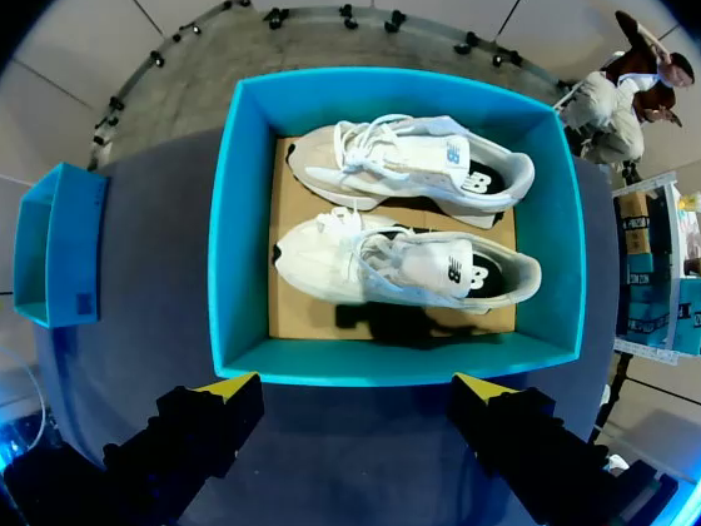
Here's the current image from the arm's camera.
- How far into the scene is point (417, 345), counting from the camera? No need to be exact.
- About 29 cm from the camera.
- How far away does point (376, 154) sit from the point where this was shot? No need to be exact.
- Point (376, 154) sits about 25 cm away.
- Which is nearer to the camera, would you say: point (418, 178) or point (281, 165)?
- Point (418, 178) is nearer the lens.
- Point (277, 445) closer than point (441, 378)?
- no
